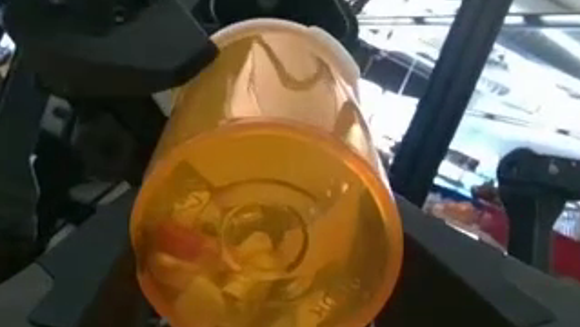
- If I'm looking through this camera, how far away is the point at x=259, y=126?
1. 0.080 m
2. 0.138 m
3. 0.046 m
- 1. 0.080 m
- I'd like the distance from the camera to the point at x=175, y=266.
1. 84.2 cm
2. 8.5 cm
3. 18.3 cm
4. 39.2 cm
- 2. 8.5 cm
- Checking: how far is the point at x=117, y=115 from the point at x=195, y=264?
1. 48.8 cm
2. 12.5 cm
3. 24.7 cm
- 2. 12.5 cm
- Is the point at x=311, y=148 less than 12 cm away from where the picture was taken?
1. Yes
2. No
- 1. Yes
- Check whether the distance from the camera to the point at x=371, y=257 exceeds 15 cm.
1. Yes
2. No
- 2. No
